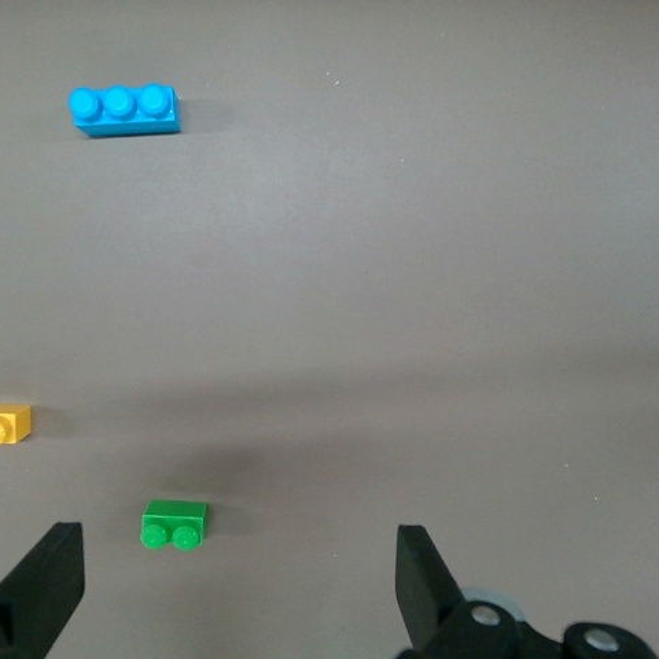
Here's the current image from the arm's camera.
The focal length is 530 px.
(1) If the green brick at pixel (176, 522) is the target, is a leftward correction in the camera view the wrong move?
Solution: no
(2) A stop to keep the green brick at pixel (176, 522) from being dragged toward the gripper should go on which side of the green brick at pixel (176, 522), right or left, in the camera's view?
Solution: right
